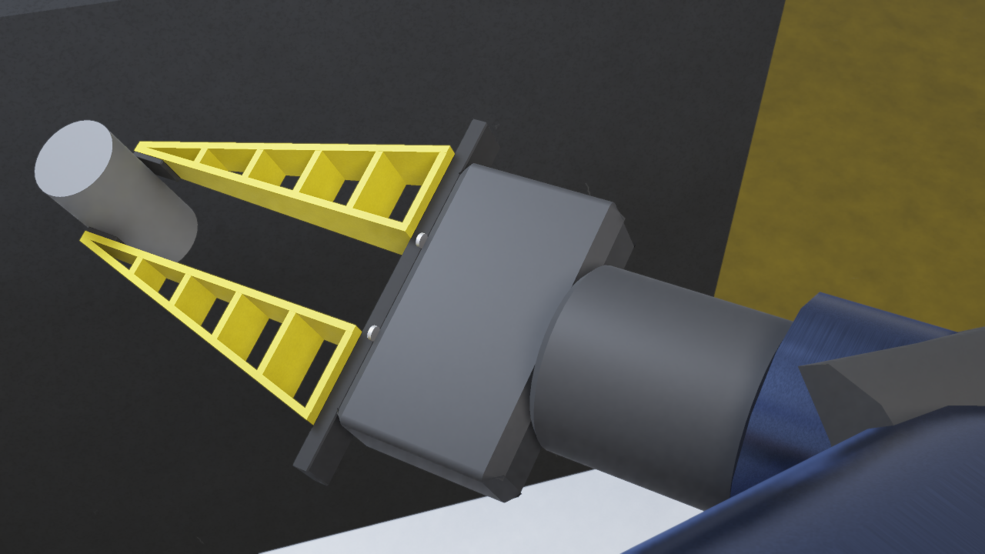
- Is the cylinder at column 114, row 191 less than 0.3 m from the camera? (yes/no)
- no
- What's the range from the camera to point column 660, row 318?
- around 0.342 m
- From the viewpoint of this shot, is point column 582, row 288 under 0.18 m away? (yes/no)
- no
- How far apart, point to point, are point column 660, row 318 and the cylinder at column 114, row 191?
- around 0.204 m
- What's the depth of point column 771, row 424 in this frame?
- around 0.310 m
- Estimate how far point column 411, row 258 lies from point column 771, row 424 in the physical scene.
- around 0.137 m
